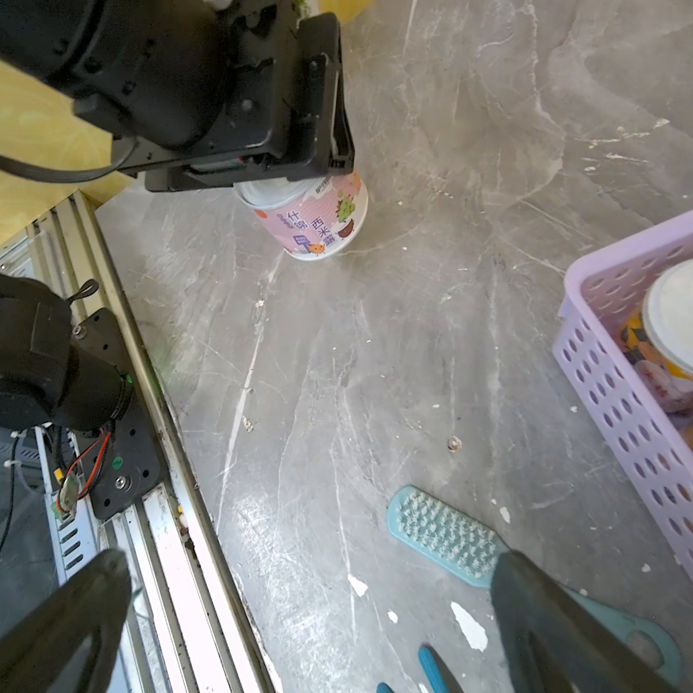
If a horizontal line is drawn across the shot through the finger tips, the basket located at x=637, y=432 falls above it.
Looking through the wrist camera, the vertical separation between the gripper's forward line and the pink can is 4 centimetres up.
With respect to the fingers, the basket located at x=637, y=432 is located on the right.
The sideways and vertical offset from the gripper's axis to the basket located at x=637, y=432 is 18 centimetres right and 4 centimetres down.
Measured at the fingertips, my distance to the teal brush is 19 centimetres.
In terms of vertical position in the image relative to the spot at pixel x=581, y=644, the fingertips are further up.
